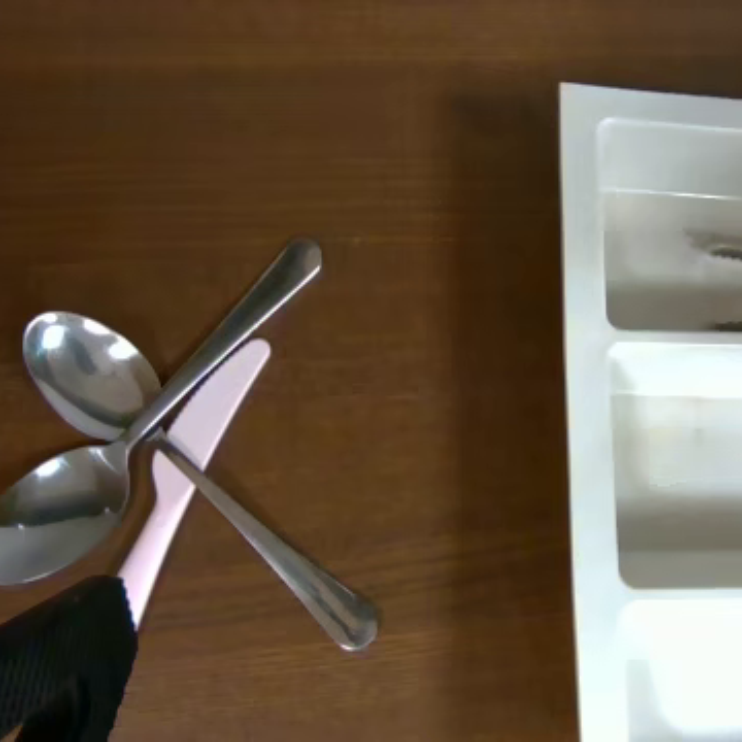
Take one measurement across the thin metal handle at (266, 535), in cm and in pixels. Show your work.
Actual size: about 12.2 cm
Edges: (170, 439), (371, 640)
Size in the image = sqrt((371 - 170)^2 + (640 - 439)^2) = 284 px
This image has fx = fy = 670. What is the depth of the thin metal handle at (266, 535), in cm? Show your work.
Distance = focal length * actual size / size in the image = 670 * 12.2 / 284 = 28.8 cm
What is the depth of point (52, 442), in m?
0.29
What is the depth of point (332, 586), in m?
0.28
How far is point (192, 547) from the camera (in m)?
0.28
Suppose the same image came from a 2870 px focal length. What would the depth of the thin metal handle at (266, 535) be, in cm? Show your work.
Distance = focal length * actual size / size in the image = 2870 * 12.2 / 284 = 123.3 cm
